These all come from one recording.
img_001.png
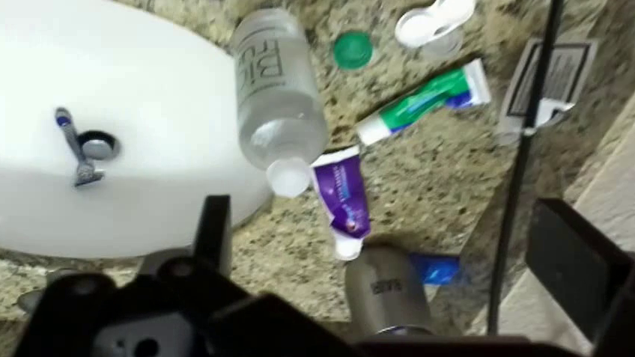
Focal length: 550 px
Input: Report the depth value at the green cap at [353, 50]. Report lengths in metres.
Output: 0.439 m
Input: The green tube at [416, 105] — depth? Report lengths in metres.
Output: 0.473 m
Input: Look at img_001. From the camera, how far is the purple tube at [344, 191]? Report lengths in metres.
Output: 0.528 m
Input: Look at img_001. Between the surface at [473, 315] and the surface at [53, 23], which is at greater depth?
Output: the surface at [473, 315]
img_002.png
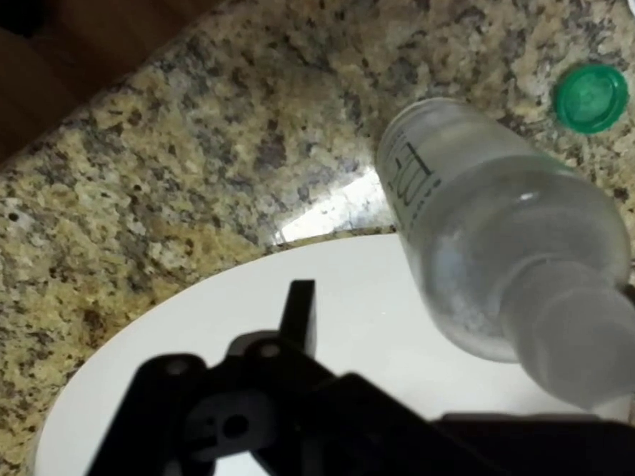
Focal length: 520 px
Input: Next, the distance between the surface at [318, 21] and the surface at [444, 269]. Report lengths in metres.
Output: 0.132 m
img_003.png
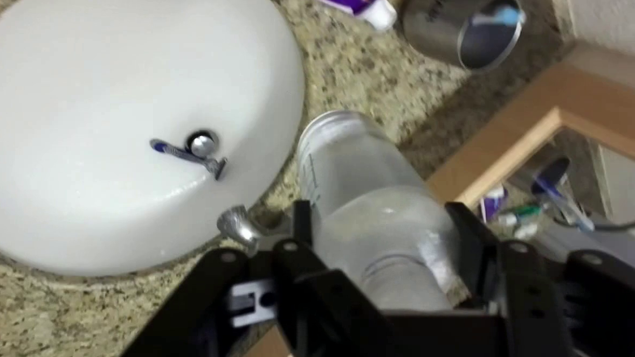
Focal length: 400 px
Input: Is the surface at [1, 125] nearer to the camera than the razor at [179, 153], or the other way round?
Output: the surface at [1, 125]
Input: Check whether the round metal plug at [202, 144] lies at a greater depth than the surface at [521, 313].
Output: yep
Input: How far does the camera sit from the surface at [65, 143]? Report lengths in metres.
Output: 0.390 m
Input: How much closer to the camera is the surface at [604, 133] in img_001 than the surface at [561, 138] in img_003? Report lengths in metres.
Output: 0.178 m
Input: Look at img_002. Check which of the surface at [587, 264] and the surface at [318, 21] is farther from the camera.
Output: the surface at [318, 21]
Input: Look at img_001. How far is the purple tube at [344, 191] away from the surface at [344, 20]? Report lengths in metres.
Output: 0.170 m
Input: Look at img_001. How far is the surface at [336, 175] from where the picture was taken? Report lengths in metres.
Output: 0.520 m
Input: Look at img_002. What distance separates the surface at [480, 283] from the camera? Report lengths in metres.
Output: 0.135 m
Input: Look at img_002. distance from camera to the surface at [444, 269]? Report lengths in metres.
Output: 0.144 m
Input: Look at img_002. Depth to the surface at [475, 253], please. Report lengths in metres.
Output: 0.137 m
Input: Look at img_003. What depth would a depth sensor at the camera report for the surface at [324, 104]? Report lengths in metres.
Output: 0.475 m
